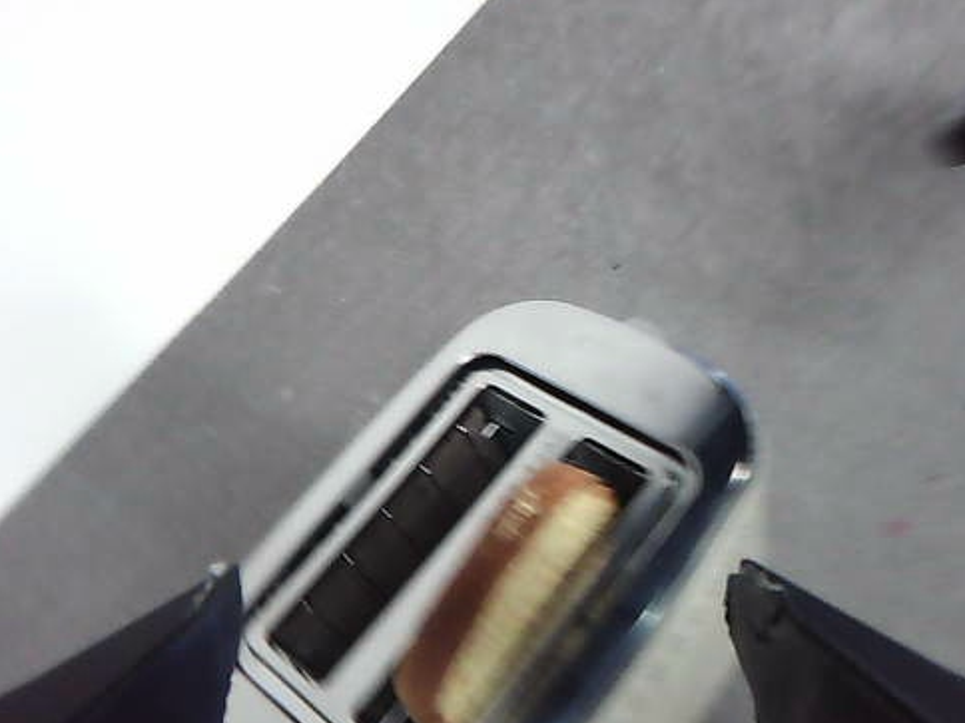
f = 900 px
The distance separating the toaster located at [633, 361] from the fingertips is 25.7cm.
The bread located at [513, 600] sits 18.3cm from the gripper's fingertips.
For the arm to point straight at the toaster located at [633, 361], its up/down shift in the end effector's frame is 4.1cm down.
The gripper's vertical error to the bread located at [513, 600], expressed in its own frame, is 9.9cm down.
